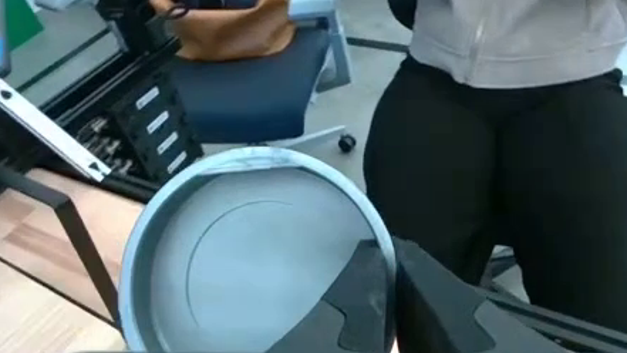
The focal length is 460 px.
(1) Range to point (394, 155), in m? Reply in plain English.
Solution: Point (394, 155) is at a depth of 0.720 m.
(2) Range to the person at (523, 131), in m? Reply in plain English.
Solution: The person at (523, 131) is at a depth of 0.655 m.
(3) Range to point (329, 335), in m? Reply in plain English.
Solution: Point (329, 335) is at a depth of 0.063 m.
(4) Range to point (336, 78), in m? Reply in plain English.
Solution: Point (336, 78) is at a depth of 1.314 m.
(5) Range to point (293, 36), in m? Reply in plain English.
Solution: Point (293, 36) is at a depth of 1.338 m.
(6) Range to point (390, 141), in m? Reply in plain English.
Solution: Point (390, 141) is at a depth of 0.740 m.
